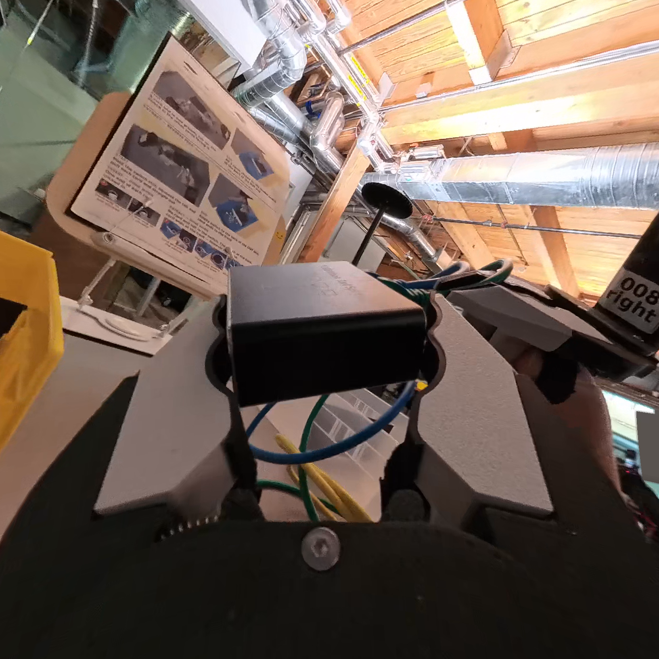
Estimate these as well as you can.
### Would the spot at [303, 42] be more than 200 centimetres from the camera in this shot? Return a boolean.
true

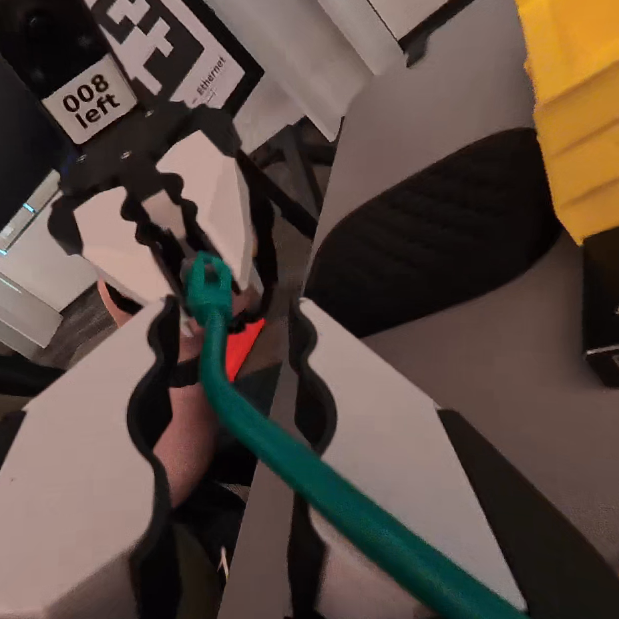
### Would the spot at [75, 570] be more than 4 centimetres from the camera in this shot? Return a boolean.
true

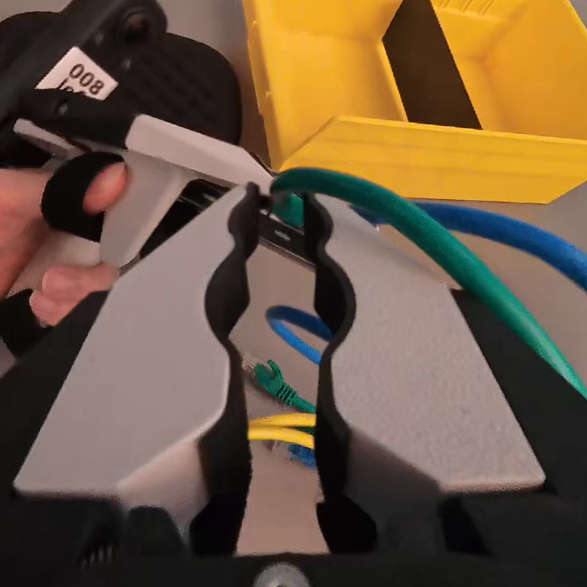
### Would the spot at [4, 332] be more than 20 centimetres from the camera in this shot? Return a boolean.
true

